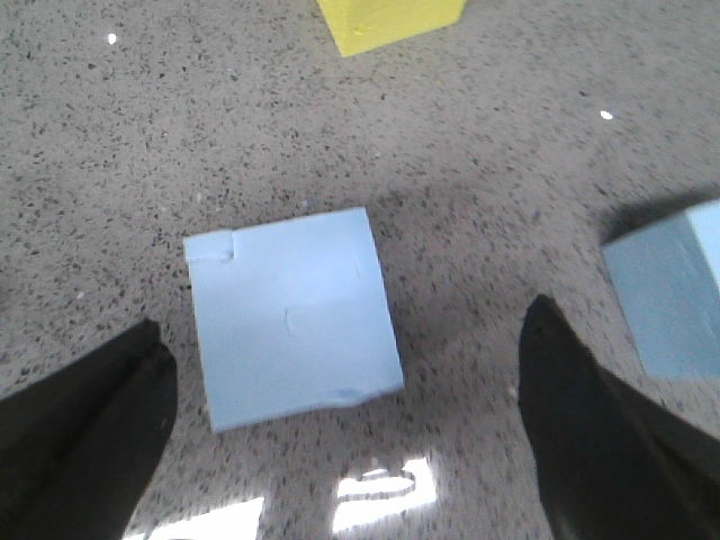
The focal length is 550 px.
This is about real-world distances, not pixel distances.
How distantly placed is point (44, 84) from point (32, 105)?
0.01m

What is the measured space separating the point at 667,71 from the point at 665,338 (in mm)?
142

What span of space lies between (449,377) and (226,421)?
0.10 m

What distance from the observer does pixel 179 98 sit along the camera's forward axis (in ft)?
0.83

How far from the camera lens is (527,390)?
104 millimetres

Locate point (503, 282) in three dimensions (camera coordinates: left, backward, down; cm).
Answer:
(-6.3, -24.5, 1.7)

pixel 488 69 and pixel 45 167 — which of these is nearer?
pixel 45 167

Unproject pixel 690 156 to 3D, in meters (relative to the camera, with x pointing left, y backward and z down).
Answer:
(-0.159, -0.268, -0.043)

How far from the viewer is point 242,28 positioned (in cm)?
26.6

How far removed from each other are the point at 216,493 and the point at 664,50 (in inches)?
11.63

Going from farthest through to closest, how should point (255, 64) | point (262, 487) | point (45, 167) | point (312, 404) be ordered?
point (255, 64)
point (45, 167)
point (262, 487)
point (312, 404)

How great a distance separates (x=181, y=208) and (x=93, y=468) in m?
0.18

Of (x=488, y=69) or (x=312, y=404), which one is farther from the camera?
(x=488, y=69)

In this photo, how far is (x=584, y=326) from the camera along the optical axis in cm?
24.2

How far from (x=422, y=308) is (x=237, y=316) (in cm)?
9.3

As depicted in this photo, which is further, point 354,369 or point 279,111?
point 279,111

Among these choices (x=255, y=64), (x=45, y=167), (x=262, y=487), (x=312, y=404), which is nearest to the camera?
(x=312, y=404)

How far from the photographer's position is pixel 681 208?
26.0 centimetres

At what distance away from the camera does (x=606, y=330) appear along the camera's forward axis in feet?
0.80

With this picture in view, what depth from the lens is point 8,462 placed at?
61mm

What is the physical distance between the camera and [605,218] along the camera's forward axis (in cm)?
25.6

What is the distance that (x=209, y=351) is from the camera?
0.17 metres

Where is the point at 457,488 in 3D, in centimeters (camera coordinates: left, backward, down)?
(-3.9, -22.3, 9.8)
